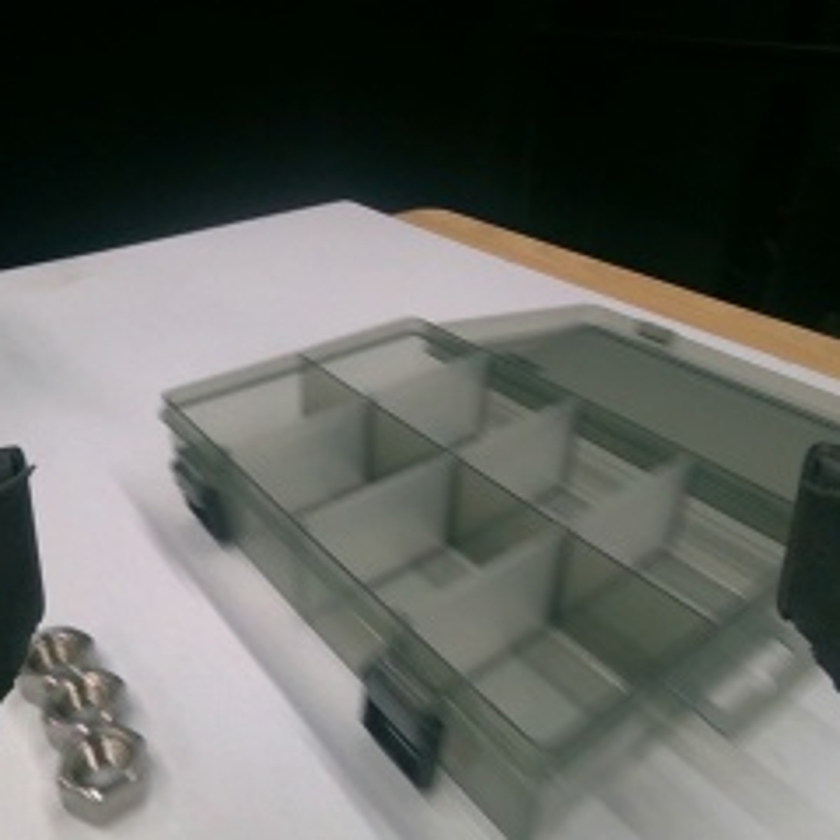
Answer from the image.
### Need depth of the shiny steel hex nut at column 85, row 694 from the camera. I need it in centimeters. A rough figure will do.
22 cm.

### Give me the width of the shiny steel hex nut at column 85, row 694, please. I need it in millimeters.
19 mm.

